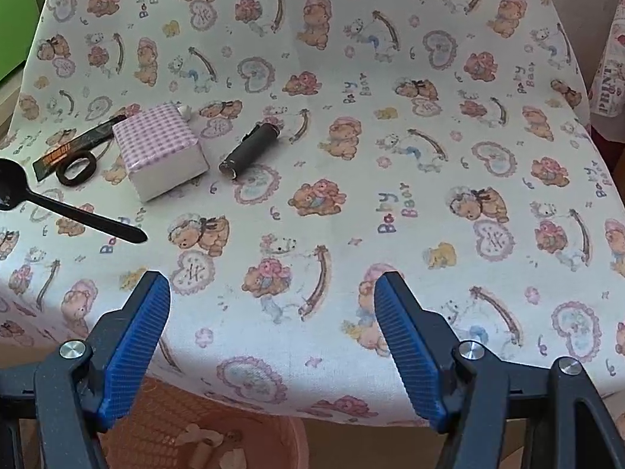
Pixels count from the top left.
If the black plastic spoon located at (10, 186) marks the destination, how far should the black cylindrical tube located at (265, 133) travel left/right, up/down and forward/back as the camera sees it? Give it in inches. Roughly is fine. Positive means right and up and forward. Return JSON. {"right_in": -6, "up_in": -1, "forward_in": -3}
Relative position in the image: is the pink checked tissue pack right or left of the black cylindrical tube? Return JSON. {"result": "left"}
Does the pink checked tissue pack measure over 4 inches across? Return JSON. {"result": false}
